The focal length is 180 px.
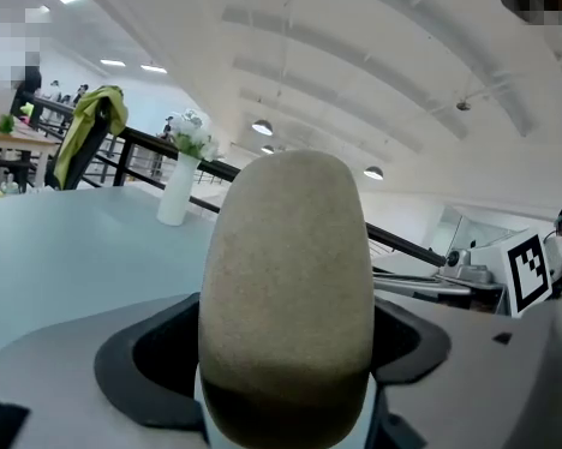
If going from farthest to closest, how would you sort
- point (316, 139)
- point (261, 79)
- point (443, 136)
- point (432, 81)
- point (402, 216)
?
point (316, 139)
point (402, 216)
point (261, 79)
point (443, 136)
point (432, 81)

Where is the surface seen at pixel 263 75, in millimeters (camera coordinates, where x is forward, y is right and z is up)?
(3394, -419, 3480)

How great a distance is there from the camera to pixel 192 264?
418 mm

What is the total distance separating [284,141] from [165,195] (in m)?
6.601

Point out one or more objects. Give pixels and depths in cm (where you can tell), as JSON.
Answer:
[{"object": "white vase", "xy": [175, 191], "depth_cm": 52.5}, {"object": "pale blue tabletop", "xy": [40, 247]}, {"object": "tan rounded block", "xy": [284, 293]}]

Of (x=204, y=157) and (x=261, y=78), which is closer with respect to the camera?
(x=204, y=157)

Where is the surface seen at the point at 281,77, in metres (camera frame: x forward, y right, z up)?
(3.315, 0.009, 3.313)

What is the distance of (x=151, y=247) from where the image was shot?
1.283 feet

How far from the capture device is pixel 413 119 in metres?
2.958

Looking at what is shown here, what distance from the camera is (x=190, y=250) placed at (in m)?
0.473

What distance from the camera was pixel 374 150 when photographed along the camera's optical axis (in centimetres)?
477.5

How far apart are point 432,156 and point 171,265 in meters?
5.571

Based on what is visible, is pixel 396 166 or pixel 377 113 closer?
pixel 377 113

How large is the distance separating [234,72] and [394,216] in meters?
6.001

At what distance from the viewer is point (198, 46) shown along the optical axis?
2.037 m

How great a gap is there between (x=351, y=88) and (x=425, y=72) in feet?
4.924

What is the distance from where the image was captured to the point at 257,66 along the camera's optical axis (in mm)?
3153

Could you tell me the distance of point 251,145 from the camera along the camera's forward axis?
681.1cm
